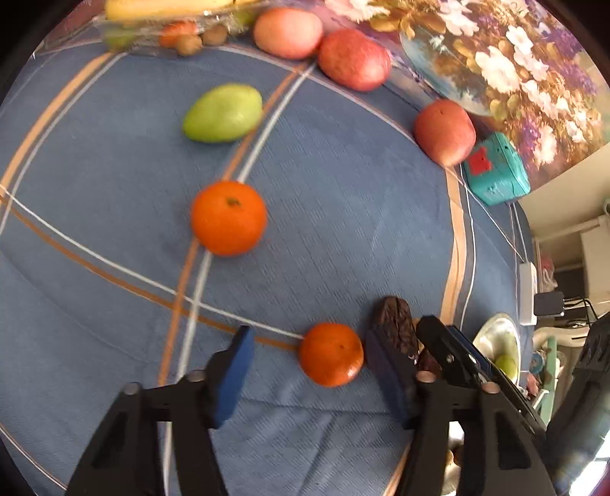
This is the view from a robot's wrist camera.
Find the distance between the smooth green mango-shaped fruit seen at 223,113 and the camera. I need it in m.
0.111 m

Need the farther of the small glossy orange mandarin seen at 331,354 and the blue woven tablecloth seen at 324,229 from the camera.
the blue woven tablecloth

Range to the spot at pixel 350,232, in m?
0.160 m

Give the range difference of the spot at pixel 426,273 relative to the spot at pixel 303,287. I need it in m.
0.041 m

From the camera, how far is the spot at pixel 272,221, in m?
0.142 m

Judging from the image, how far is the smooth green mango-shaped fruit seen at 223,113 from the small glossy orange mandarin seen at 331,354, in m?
0.150 m

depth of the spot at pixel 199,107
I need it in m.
0.106 m

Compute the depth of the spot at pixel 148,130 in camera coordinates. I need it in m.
0.115 m

